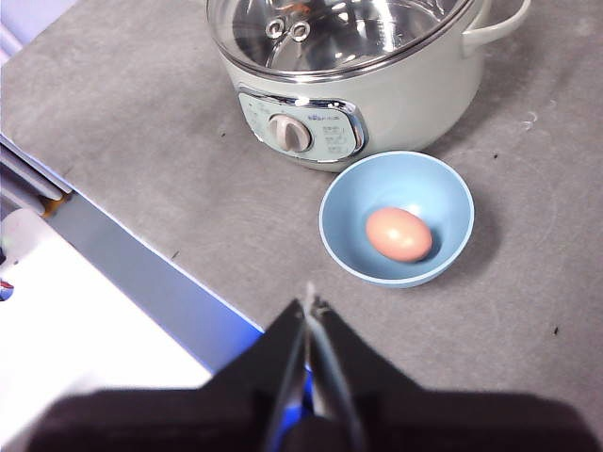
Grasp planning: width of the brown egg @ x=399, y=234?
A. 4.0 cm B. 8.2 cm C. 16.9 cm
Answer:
A. 4.0 cm
